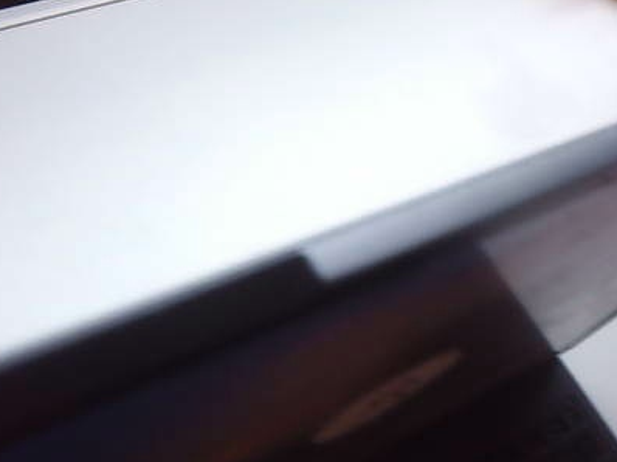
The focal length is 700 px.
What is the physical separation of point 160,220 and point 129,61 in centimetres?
11.2

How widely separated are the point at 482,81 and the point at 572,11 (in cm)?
13.6

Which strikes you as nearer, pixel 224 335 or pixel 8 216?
pixel 224 335

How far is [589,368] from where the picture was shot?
39.4 cm

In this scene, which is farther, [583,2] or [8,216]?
[583,2]

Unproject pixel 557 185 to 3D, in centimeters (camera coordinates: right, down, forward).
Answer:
(3.0, -0.6, 8.6)

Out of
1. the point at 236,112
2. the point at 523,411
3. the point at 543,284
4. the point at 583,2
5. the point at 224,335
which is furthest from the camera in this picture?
the point at 583,2

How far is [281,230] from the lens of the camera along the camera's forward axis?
392 millimetres

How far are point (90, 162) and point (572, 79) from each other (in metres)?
0.353

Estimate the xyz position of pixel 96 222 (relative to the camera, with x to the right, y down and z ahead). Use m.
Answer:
(-0.108, -0.004, 0.366)

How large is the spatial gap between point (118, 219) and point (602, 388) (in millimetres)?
281

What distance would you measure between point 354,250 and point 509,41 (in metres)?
0.506

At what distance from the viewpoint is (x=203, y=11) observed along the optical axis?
0.467 meters

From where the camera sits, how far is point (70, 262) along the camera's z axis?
35.1cm

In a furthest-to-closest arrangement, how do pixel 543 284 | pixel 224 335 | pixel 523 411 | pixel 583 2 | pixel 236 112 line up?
pixel 583 2 > pixel 236 112 > pixel 523 411 > pixel 543 284 > pixel 224 335

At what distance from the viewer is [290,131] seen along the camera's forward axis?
433mm

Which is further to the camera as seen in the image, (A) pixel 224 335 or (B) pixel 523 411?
(B) pixel 523 411

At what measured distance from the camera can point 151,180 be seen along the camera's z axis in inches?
15.28

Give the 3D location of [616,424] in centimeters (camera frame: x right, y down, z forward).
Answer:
(17.0, 10.7, 37.9)

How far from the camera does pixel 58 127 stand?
0.391 metres

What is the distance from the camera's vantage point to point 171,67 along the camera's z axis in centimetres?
43.5

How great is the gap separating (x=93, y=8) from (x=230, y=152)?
128mm

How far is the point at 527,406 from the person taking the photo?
34.7 cm
